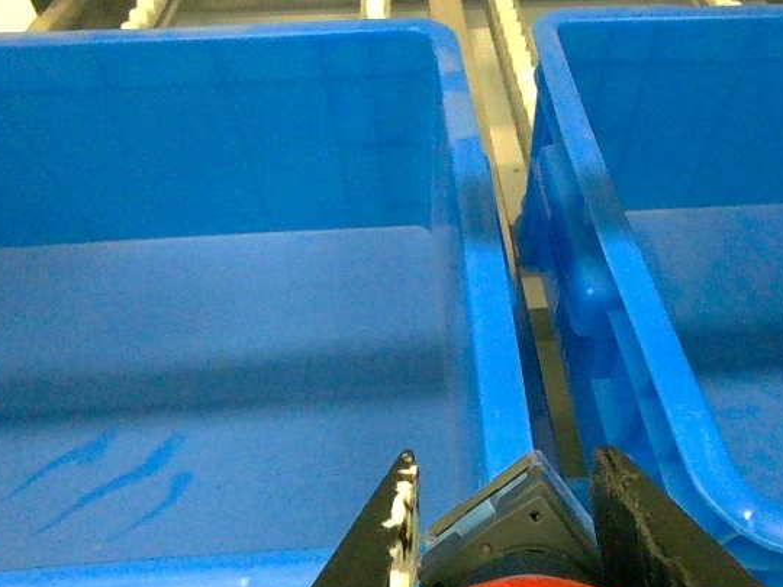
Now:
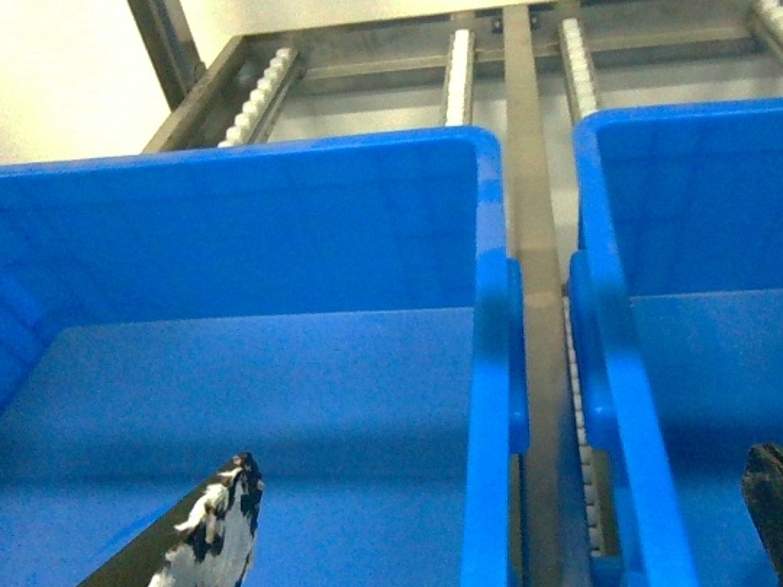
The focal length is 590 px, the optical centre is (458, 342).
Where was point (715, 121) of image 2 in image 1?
[669, 25]
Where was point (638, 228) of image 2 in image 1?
hidden
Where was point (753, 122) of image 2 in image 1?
[703, 29]
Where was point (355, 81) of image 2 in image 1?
out of view
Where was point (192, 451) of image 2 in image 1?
[113, 383]
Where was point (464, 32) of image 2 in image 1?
out of view
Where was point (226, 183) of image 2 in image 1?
[142, 73]
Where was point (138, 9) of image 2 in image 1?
out of view
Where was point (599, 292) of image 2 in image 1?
[583, 177]
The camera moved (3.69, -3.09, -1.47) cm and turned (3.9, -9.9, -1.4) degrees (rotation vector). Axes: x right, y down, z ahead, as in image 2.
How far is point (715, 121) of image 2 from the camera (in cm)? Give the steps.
Match in image 1: (669, 25)
Lens distortion: small
With the camera's turn undone = (669, 25) rotated by (-3.9, 9.9, 1.4) degrees = (791, 58)
Parallax in x = 791 - 715 = 76 px
Pixels from centre = 791 - 458 = 333 px
Depth = (focal length × move right - pixels from centre × move ahead) / parallax = (590 × 3.69 - 333 × (-1.47)) / 76 = (2177.1 - (-489.51)) / 76 = 2666.61 / 76 = 35.1 cm
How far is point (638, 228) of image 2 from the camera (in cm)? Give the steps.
Match in image 1: hidden, so can't triangulate
Depth by eye ≈ 41.6 cm
